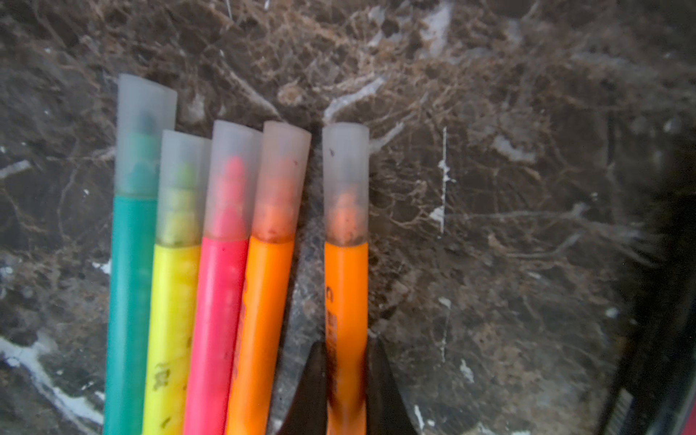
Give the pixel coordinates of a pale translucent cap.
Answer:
(345, 169)

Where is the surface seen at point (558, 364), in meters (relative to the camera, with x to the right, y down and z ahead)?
(0.082, 0.054, 0.094)

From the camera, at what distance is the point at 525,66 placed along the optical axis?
81 mm

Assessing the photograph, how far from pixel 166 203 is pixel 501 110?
11.7 cm

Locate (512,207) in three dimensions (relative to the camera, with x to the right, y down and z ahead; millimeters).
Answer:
(59, -3, 87)

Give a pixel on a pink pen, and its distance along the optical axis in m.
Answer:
[215, 320], 0.085 m

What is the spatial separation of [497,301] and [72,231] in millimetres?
170

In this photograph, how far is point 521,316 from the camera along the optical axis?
9.3 centimetres

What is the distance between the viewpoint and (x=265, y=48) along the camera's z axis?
8.4cm

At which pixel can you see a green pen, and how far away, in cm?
(129,301), 8.6 cm

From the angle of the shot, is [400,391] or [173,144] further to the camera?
[400,391]

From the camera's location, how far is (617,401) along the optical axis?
92 mm

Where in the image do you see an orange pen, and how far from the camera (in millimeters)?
(345, 286), 80 millimeters

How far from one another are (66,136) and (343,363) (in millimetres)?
130

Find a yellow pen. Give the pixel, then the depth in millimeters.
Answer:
(171,320), 86 millimeters

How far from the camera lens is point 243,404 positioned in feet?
0.290

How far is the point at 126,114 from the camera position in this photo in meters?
0.081

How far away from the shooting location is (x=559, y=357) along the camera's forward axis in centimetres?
9.4

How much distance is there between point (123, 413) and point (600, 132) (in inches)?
7.76

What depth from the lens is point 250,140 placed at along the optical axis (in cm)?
8.1
